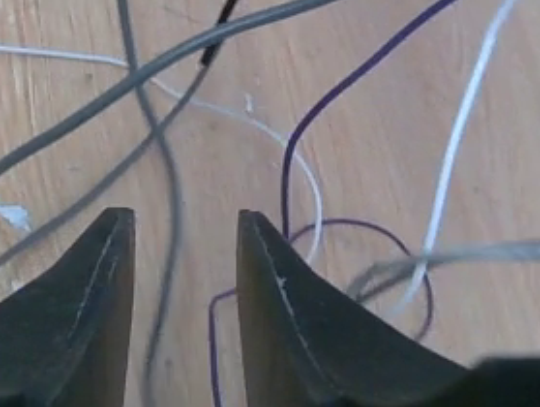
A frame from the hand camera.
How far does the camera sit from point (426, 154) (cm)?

36.7 cm

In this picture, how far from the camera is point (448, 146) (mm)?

377 mm

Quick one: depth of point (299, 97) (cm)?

33.0 cm

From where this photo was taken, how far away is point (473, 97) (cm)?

39.9 cm

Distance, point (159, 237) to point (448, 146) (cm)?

17.0 cm

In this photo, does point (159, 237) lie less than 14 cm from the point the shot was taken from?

no

